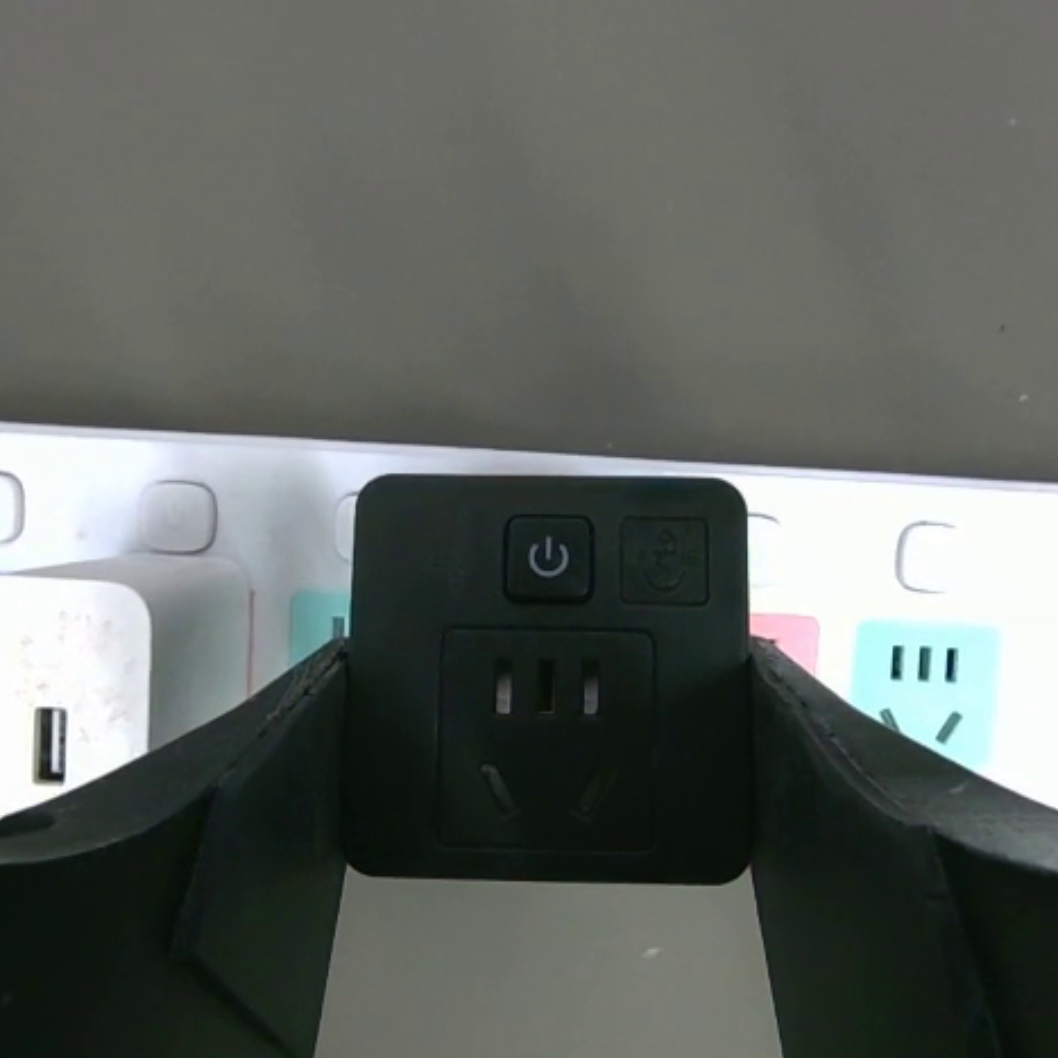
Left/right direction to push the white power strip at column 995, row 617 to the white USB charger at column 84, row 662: left.
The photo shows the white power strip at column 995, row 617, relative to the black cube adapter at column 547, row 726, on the right.
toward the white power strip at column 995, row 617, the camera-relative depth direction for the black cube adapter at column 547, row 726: farther
